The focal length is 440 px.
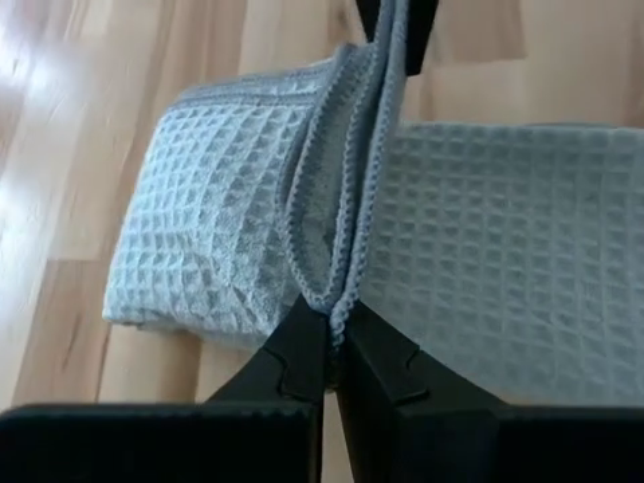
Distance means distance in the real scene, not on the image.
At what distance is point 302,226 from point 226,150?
0.171 ft

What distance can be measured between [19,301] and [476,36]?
0.790 feet

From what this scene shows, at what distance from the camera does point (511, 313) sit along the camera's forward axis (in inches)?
6.52

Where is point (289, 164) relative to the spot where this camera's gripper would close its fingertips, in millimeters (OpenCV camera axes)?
(-12, -45, 28)

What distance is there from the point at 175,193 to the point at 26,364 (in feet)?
0.355

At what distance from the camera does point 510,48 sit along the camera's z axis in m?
0.189

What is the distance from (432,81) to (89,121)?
0.563 feet

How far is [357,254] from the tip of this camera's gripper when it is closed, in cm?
1.9

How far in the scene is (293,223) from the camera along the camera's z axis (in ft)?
0.417

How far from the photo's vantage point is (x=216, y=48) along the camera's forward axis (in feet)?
0.711

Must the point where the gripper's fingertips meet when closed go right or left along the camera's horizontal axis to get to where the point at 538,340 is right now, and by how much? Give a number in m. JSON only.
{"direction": "right", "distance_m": 0.076}

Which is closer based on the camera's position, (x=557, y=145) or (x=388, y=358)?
(x=388, y=358)

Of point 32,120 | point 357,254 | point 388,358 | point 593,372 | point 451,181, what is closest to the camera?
point 388,358

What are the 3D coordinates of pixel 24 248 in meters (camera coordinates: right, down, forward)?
(-0.147, 0.004, 0.202)

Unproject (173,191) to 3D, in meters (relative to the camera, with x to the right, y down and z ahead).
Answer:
(-0.058, -0.020, 0.165)

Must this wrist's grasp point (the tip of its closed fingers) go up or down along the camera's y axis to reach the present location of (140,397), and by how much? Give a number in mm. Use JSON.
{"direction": "down", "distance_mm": 44}

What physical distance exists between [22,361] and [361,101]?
0.604 ft

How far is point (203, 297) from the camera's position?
15.0 cm

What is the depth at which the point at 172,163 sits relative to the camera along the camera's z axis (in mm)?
171

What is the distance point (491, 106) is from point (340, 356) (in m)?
0.139

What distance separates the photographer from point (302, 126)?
0.139m

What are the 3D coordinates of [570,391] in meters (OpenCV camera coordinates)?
(0.086, 0.052, 0.157)

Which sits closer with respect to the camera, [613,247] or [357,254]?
[357,254]

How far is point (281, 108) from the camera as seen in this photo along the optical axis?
156mm

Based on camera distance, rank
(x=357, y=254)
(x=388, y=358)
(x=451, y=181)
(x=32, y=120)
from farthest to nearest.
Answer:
(x=32, y=120) → (x=451, y=181) → (x=357, y=254) → (x=388, y=358)

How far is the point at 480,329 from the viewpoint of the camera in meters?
0.166

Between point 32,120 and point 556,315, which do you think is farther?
point 32,120
